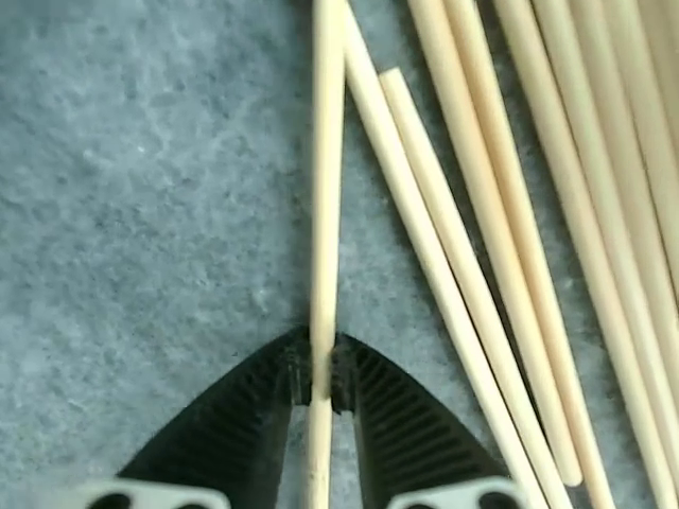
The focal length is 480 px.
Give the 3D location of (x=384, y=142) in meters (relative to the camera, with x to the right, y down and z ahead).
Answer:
(0.007, -0.023, 0.096)

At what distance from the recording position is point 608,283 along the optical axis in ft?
0.349

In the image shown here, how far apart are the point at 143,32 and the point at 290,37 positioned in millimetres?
28

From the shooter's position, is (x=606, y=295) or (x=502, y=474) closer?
(x=502, y=474)

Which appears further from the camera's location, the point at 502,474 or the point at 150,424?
the point at 150,424

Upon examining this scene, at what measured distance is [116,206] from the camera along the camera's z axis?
0.344ft

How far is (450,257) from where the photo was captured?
10.6 centimetres

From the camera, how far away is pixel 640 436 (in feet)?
0.406

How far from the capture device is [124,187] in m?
0.103

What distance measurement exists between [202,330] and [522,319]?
7.6cm

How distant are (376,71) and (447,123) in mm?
18

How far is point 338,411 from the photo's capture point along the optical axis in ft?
0.369

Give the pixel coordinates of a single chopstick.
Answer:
(326,203)

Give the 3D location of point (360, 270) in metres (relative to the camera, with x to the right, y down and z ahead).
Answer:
(0.002, 0.004, 0.111)

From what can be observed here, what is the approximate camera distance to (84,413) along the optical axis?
4.96 inches

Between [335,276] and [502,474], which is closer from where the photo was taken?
[502,474]

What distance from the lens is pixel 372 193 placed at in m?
0.104

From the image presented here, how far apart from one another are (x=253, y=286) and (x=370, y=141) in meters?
0.044
